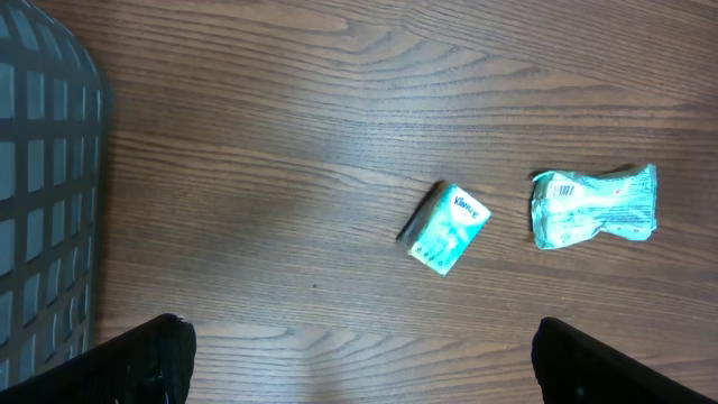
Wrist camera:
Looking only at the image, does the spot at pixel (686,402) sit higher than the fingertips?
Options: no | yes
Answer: no
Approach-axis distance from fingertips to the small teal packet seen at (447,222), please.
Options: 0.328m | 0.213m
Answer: 0.213m
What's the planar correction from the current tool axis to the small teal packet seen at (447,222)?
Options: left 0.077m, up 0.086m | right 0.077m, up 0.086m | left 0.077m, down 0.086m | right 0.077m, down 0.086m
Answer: right 0.077m, down 0.086m
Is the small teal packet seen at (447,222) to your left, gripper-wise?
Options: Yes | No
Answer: No
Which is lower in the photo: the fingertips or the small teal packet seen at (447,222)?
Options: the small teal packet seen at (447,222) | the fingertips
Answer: the fingertips
